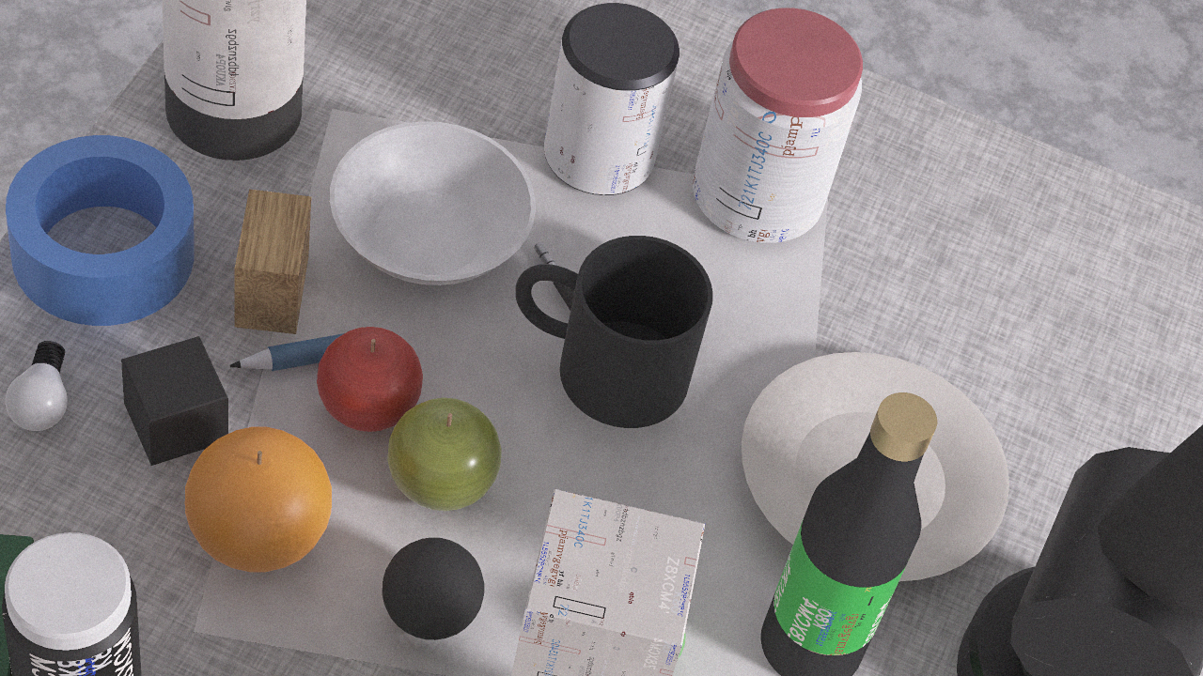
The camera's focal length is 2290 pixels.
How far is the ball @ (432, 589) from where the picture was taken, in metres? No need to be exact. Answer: 1.2 meters
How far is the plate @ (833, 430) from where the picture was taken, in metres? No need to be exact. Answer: 1.4 meters
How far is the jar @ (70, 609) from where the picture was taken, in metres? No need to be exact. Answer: 1.1 meters
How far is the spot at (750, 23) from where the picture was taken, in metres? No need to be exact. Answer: 1.4 meters
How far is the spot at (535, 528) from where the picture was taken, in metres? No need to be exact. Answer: 1.3 meters
